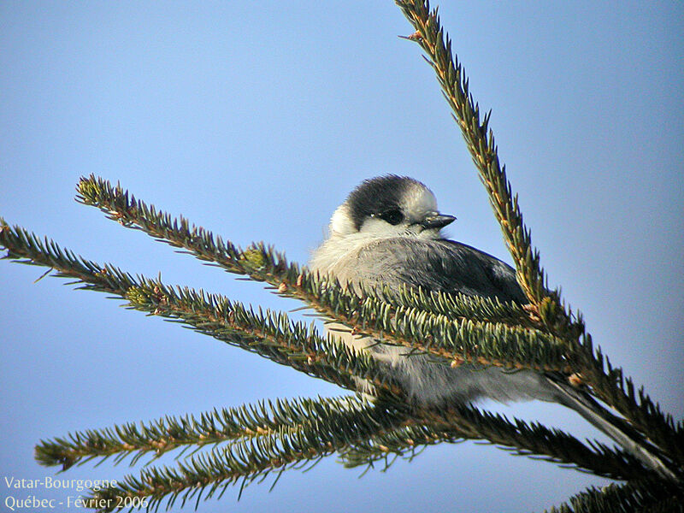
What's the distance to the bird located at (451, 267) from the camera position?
49.8 centimeters
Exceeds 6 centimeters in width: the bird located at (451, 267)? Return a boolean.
True
